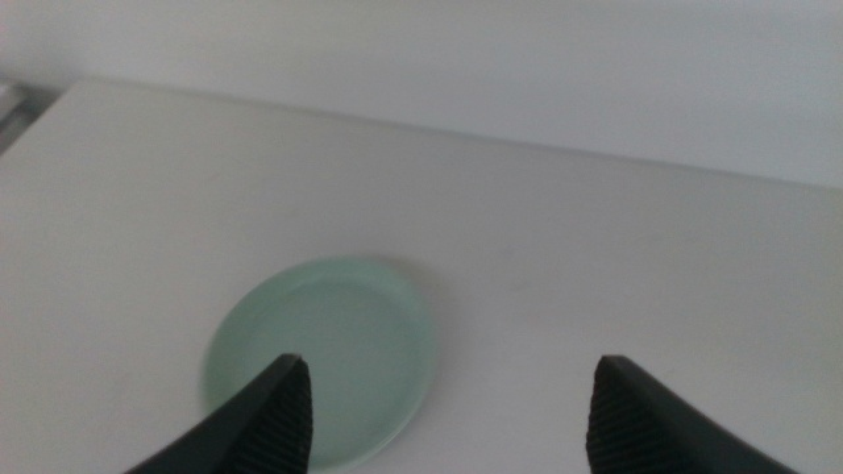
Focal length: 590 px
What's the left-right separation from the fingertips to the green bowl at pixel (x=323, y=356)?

8.8 centimeters left

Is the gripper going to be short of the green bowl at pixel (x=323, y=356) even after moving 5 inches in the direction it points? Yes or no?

Yes

